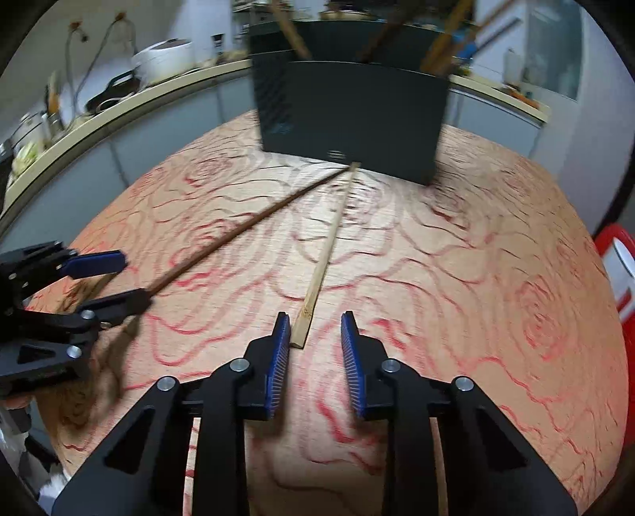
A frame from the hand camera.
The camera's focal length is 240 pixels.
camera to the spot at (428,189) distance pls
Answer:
21.9 centimeters
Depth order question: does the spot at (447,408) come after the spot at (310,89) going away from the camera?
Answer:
No
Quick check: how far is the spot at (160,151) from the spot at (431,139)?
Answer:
72.6 centimeters
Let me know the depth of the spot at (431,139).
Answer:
18.7 centimeters
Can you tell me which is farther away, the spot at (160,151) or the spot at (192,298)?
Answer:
The spot at (160,151)
